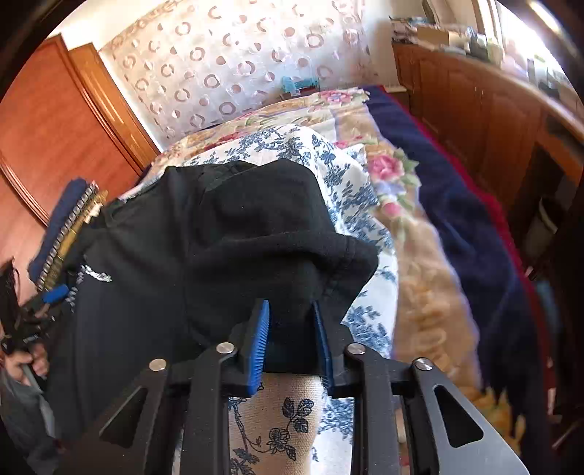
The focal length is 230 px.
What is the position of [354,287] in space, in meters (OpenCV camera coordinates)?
(0.040, 0.025, 0.142)

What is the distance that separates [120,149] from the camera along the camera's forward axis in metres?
1.012

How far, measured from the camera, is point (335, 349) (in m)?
0.081

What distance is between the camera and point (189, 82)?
1.466m

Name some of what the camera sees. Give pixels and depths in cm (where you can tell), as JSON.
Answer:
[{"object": "blue-and-white floral sheet", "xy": [350, 190]}, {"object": "bed", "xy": [427, 256], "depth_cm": 35.8}]

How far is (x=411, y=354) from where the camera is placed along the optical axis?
282 millimetres

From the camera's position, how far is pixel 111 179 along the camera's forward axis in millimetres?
947

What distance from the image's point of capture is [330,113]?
2.898 ft

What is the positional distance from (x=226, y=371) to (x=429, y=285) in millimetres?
359

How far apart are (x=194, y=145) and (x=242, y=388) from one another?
4.727 ft

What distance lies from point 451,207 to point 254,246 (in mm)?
457

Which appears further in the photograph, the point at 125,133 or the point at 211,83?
the point at 211,83

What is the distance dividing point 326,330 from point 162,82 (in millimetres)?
2359

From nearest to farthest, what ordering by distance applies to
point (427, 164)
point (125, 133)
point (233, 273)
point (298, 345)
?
point (298, 345) → point (233, 273) → point (427, 164) → point (125, 133)

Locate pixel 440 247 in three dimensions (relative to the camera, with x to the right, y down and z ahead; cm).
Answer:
(27.4, -0.2, 36.0)

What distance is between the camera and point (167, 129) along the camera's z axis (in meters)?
1.816

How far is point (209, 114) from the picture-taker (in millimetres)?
1745

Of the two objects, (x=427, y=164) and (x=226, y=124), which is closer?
(x=427, y=164)
